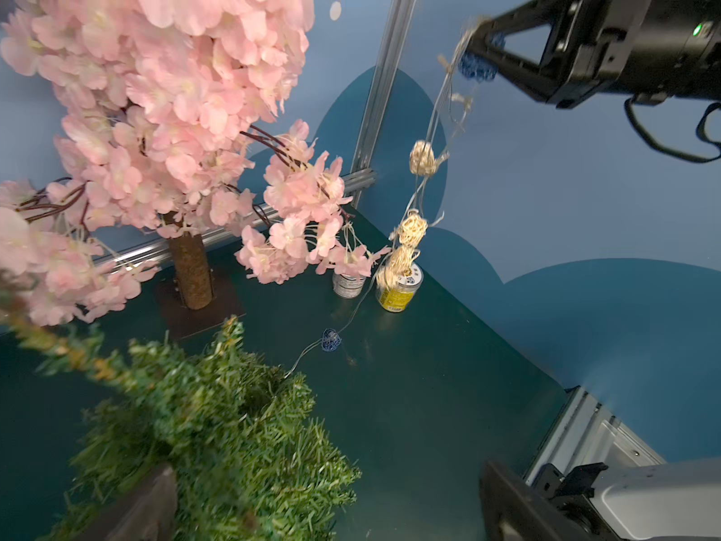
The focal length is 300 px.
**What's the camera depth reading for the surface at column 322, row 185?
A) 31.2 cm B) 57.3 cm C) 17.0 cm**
A)

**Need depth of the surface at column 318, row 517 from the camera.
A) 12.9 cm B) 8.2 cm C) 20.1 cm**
C)

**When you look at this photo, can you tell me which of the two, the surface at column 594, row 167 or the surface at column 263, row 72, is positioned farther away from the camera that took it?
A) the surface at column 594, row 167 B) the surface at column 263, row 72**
A)

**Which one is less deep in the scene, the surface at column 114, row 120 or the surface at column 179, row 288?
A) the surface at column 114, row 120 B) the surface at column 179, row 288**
A)

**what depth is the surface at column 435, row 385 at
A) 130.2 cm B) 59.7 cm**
B)

